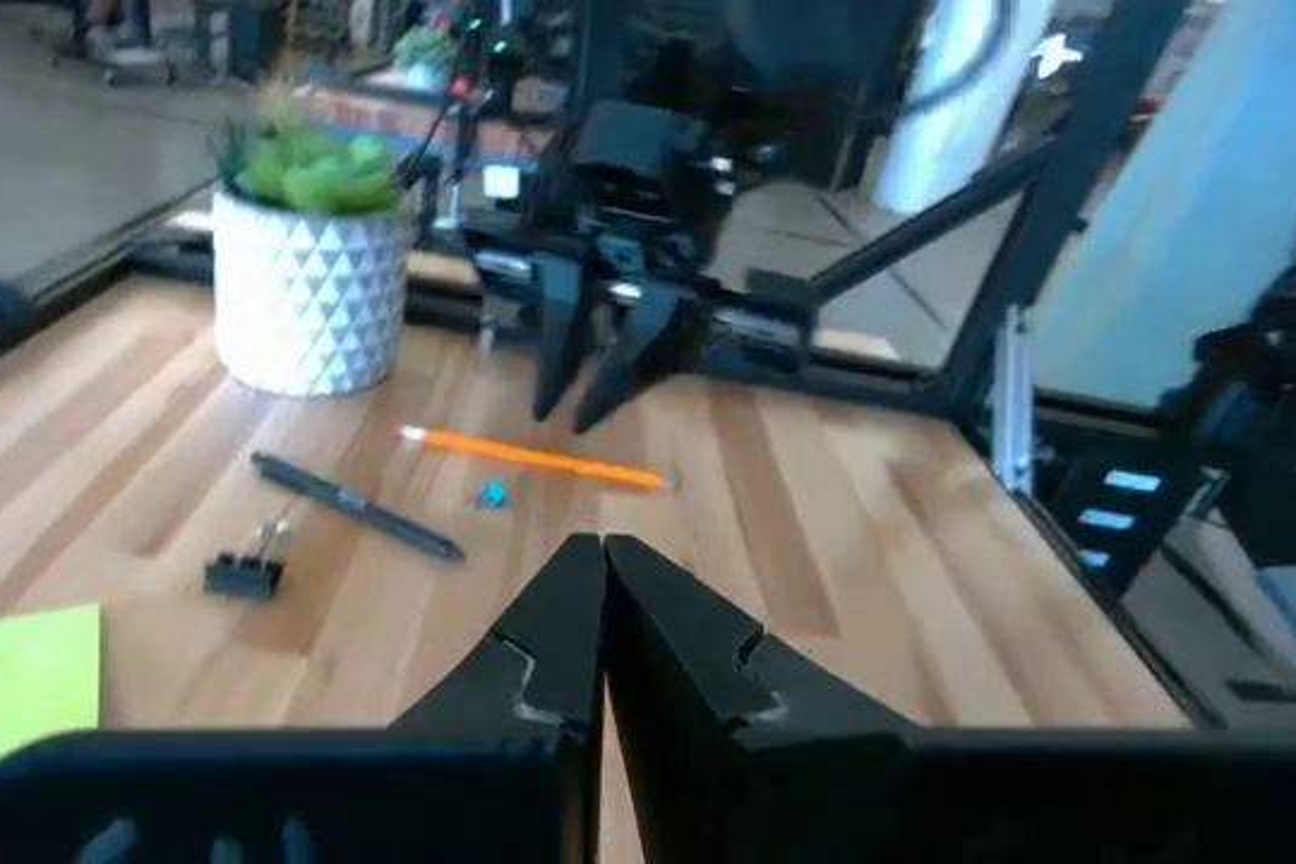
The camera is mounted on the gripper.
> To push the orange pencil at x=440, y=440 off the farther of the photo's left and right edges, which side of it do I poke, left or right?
left
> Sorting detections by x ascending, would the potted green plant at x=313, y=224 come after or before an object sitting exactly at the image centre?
before
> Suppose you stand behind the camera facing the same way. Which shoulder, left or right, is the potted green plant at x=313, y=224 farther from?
right
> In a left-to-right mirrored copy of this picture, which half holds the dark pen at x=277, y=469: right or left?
right
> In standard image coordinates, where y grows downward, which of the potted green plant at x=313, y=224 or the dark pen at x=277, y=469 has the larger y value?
the dark pen
